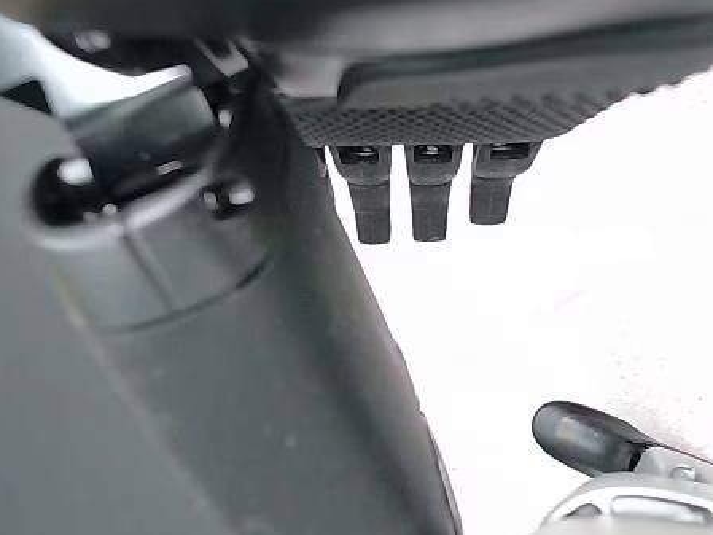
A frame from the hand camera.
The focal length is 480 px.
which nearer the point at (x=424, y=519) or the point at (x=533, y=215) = point at (x=424, y=519)
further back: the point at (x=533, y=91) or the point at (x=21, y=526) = point at (x=21, y=526)
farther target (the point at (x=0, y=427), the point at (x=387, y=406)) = point at (x=0, y=427)
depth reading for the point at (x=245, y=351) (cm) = 6.2
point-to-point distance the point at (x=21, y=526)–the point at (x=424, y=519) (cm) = 33.0
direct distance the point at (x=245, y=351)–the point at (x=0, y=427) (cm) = 37.0
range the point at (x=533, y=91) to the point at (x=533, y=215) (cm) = 52.2
